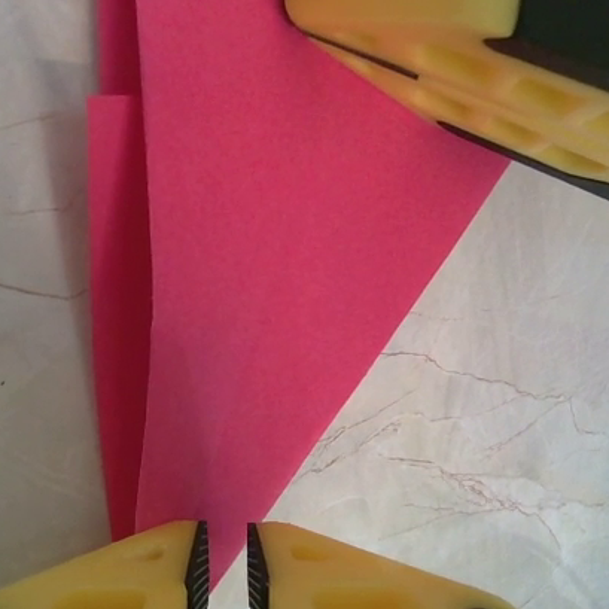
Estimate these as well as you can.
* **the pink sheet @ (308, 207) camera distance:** 4 in.
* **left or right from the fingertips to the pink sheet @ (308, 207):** Right.
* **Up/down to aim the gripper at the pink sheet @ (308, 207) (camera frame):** Up.
